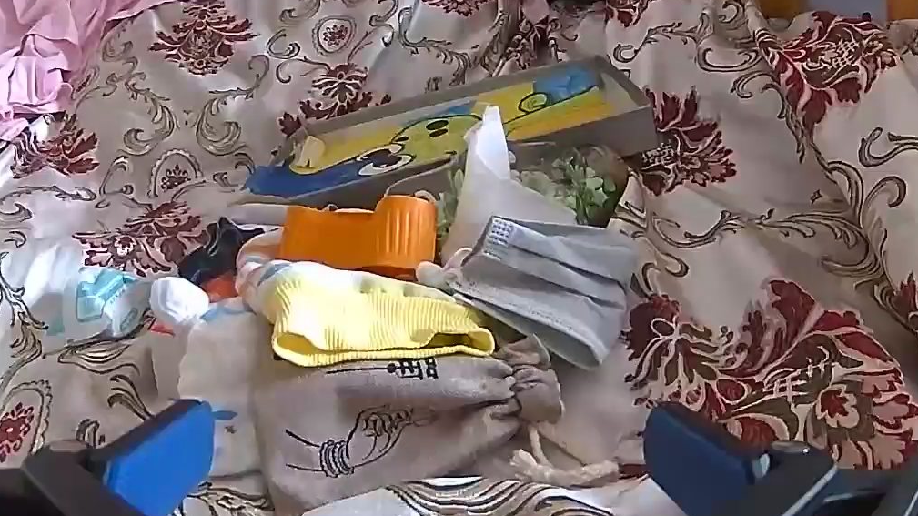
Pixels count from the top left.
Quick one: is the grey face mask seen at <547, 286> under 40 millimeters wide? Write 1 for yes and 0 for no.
0
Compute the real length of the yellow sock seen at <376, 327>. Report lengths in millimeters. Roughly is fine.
108
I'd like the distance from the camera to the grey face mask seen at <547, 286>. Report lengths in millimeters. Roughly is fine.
342
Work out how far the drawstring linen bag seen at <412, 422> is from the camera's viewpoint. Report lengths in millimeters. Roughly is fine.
301
